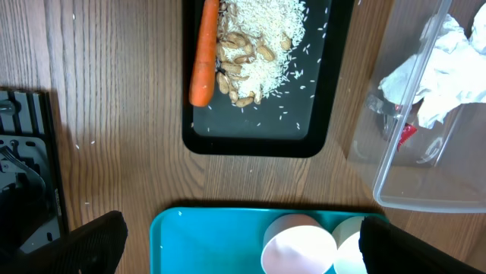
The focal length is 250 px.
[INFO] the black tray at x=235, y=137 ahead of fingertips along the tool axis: 24.9 centimeters
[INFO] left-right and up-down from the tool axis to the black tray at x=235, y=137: Left 1.2 centimeters / down 8.4 centimeters
